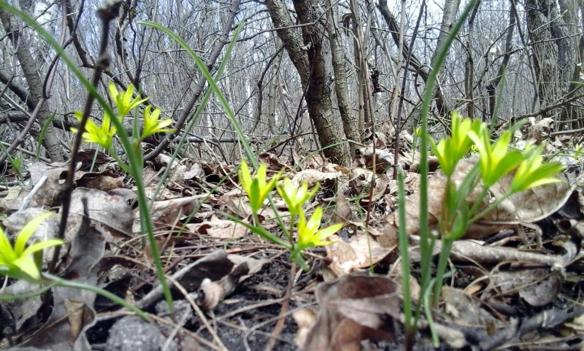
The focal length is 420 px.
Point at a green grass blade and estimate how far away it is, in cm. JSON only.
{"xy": [198, 110], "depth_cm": 19.8}
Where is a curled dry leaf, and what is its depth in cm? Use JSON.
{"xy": [496, 218], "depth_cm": 17.6}
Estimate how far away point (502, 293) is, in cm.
15.0
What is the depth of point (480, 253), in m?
0.168
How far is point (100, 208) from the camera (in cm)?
20.1
